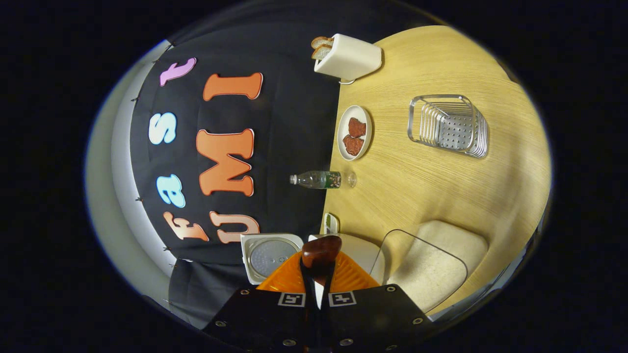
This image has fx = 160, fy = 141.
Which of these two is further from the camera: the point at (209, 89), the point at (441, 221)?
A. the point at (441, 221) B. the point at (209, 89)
B

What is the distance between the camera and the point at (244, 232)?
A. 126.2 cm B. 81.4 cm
B

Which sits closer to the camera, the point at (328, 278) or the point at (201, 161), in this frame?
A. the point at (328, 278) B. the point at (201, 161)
A

